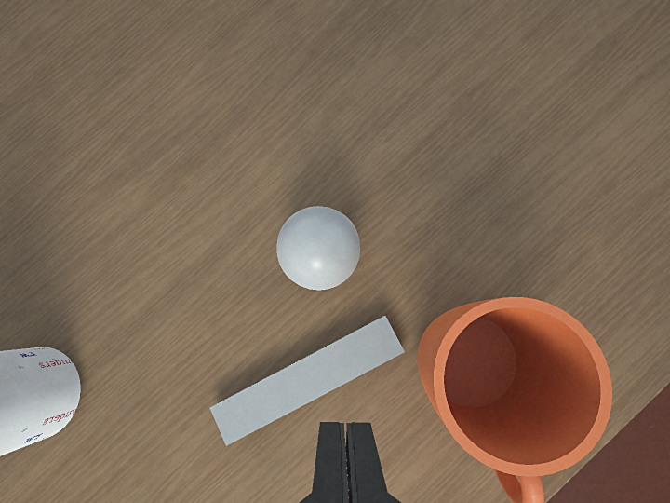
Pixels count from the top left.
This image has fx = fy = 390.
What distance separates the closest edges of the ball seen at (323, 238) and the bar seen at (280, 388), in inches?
1.3 inches
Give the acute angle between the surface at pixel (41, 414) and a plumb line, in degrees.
0°
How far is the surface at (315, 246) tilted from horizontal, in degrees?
8°
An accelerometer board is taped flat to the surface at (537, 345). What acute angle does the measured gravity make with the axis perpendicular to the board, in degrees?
87°
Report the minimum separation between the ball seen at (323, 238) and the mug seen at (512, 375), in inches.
2.4 inches
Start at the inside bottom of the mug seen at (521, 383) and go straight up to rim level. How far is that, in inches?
3.7 inches
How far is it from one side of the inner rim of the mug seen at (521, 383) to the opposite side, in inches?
2.8 inches
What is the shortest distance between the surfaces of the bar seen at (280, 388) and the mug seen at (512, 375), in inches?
0.3 inches
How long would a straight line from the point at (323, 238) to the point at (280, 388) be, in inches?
4.3 inches
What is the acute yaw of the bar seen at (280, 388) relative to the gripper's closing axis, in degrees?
28°
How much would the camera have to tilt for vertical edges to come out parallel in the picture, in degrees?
80°
